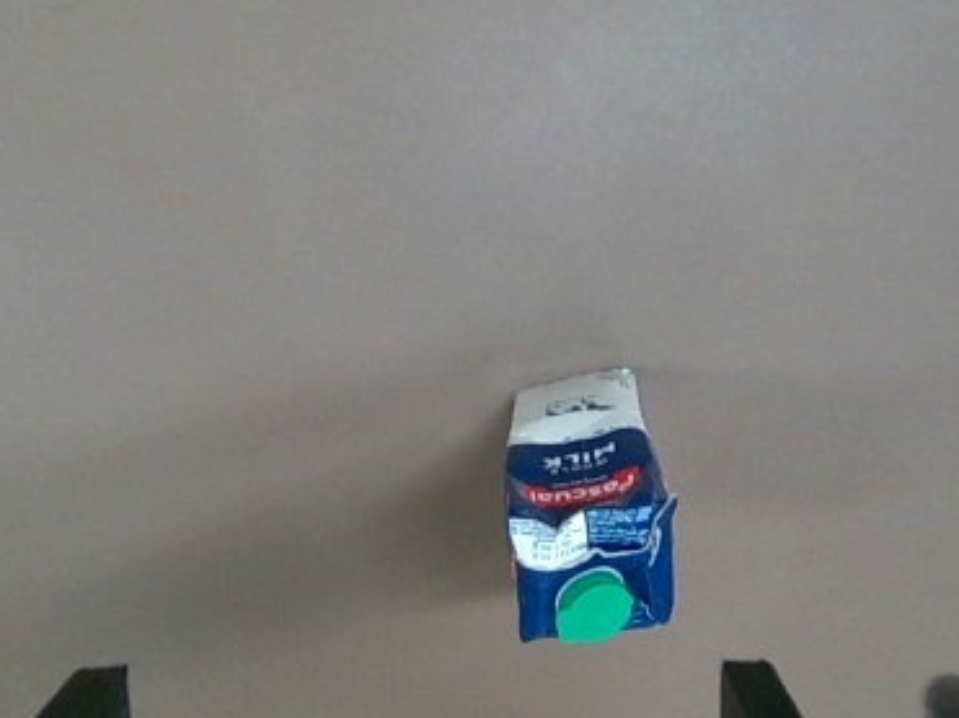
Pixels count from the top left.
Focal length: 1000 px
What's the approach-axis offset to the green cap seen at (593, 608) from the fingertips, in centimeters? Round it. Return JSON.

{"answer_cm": 25}

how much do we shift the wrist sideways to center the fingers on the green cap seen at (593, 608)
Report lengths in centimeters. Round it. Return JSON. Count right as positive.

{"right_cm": 6}

